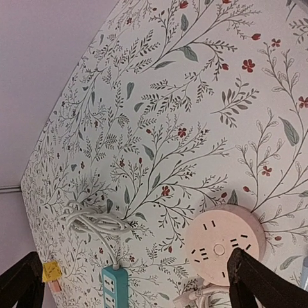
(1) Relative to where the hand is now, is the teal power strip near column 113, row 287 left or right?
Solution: left
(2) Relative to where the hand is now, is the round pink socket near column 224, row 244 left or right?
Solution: right
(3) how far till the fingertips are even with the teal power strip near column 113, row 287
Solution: ~17.1 cm
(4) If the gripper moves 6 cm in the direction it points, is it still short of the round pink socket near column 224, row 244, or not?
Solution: yes
